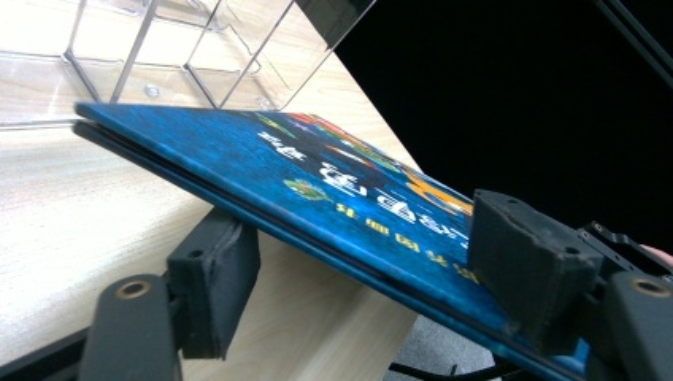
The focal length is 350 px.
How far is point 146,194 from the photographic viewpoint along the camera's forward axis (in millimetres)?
191

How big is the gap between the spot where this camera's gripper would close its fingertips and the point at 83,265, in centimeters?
13.1

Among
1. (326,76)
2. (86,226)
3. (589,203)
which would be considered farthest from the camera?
(589,203)

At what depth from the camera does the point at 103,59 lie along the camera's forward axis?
0.718 ft

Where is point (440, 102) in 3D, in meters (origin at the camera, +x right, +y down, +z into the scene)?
(0.256, -0.219, 0.851)

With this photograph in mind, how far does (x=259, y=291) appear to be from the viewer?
0.678 ft

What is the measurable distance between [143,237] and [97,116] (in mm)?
111

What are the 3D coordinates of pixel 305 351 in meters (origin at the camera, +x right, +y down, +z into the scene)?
(-0.019, 0.096, 0.205)

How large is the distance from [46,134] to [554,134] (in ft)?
2.808

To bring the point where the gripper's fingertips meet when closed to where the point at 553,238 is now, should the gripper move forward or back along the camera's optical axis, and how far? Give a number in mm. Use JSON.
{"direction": "back", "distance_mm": 41}

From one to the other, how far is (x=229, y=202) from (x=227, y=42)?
0.991 feet

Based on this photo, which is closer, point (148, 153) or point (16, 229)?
point (148, 153)

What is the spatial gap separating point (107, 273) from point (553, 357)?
6.82 inches

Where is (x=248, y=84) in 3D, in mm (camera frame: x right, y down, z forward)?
(-81, -98, 317)

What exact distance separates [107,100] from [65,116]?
26 mm

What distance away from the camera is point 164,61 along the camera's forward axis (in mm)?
259

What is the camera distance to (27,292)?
5.29 inches

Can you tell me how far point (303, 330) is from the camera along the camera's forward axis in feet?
0.696

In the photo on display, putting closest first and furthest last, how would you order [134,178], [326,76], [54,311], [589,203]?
[54,311], [134,178], [326,76], [589,203]

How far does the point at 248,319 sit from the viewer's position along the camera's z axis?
19.2 cm

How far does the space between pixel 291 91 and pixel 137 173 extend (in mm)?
160

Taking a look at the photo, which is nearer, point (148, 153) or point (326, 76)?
point (148, 153)

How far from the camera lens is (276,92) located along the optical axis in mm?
320

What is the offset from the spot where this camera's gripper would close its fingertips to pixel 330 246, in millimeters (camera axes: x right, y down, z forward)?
(-11, 8, -19)

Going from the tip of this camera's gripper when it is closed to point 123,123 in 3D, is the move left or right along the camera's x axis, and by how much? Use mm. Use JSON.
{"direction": "left", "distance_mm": 62}

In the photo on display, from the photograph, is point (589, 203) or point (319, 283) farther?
point (589, 203)

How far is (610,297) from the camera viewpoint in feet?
0.201
